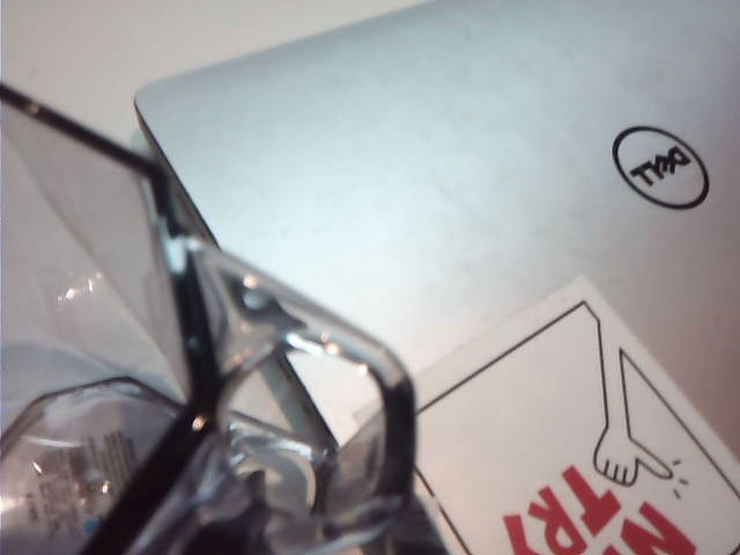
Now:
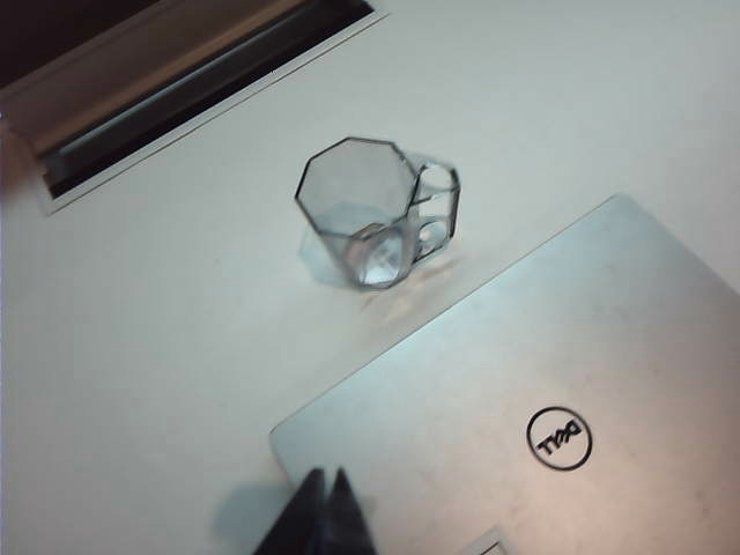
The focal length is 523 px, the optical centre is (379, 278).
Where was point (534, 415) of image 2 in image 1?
[621, 134]
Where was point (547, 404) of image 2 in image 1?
[637, 122]
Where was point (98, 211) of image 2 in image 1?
out of view
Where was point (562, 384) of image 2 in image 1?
[654, 103]
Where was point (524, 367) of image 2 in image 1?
[597, 74]
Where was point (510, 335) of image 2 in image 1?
[572, 36]
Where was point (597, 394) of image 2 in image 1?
[703, 122]
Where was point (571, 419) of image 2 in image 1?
[674, 145]
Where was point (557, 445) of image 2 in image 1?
[660, 175]
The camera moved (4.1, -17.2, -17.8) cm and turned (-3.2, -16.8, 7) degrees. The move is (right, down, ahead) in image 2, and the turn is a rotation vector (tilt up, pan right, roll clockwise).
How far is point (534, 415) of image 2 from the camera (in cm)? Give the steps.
Match in image 1: (621, 134)
Lens distortion: small
With the camera's turn undone = (621, 134) rotated by (3.2, 16.8, -7) degrees = (824, 22)
Parallax in y = 22 - 415 = -393 px
Pixels from centre = 22 - 278 = -256 px
Depth = (focal length × move down - pixels from centre × move ahead) / parallax = (523 × (-17.2) - (-256) × (-17.8)) / (-393) = (-8995.6 - 4556.8) / (-393) = -13552.4 / (-393) = 34.5 cm
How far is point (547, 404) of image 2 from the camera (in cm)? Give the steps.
Match in image 1: (637, 122)
Lens distortion: small
With the camera's turn undone = (637, 122) rotated by (3.2, 16.8, -7) degrees = (846, 1)
Parallax in y = 1 - 404 = -403 px
Pixels from centre = 1 - 278 = -277 px
Depth = (focal length × move down - pixels from centre × move ahead) / parallax = (523 × (-17.2) - (-277) × (-17.8)) / (-403) = (-8995.6 - 4930.6) / (-403) = -13926.2 / (-403) = 34.6 cm
